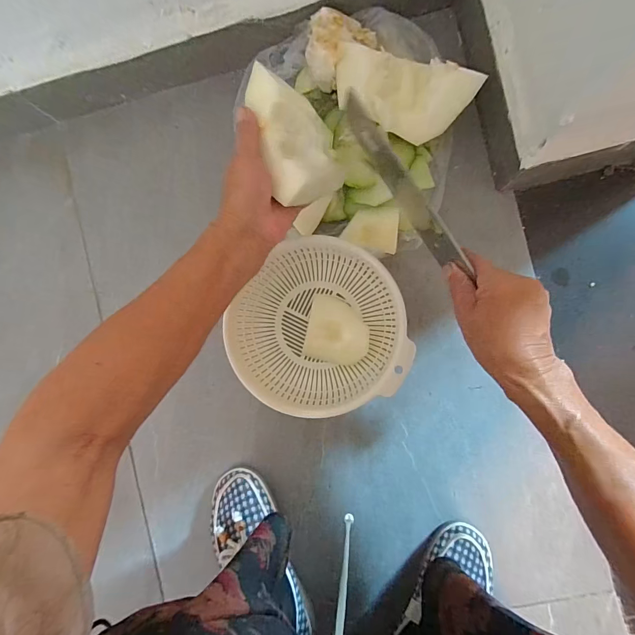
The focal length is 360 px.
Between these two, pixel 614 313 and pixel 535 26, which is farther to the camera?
pixel 614 313

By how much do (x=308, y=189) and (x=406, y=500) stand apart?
42.1cm

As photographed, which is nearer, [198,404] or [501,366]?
[501,366]

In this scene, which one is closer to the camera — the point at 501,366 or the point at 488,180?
the point at 501,366

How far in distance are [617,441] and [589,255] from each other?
30.5cm

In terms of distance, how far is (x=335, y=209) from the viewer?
1.590ft

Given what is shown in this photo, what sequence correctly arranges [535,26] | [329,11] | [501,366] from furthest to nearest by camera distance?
[329,11] > [535,26] > [501,366]

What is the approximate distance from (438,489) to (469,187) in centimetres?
41.7

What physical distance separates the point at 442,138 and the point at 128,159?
0.440 meters

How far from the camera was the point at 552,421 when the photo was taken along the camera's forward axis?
0.282m

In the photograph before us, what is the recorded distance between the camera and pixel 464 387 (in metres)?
0.485

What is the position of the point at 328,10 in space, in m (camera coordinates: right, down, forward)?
(0.014, -0.374, 0.441)

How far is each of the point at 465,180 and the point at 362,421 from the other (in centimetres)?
36.4

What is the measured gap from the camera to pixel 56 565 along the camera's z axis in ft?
0.538

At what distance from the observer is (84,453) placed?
9.39 inches

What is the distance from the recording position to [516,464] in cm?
47.9

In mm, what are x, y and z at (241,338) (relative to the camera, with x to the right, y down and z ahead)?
(-97, 27, 459)

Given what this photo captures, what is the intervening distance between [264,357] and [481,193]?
37.5cm

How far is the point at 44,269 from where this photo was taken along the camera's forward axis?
532 mm

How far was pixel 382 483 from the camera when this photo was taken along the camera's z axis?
1.623 ft

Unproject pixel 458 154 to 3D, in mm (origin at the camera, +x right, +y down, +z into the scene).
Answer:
(195, -225, 500)

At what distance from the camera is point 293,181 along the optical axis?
0.342 meters

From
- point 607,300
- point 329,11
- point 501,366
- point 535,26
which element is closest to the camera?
point 501,366
